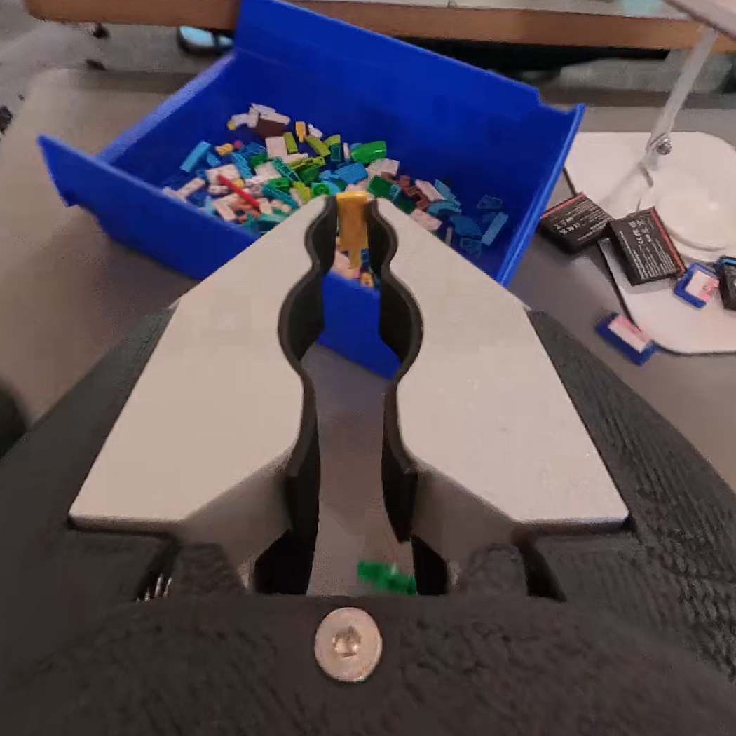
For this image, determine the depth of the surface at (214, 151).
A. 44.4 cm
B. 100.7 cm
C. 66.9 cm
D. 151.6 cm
A. 44.4 cm
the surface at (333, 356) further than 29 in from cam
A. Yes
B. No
B. No
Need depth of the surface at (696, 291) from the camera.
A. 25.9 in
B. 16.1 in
B. 16.1 in
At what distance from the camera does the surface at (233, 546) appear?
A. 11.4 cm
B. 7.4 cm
B. 7.4 cm
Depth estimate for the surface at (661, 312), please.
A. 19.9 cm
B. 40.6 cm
B. 40.6 cm
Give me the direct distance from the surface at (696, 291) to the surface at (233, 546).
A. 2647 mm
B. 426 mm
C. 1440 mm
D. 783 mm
B. 426 mm
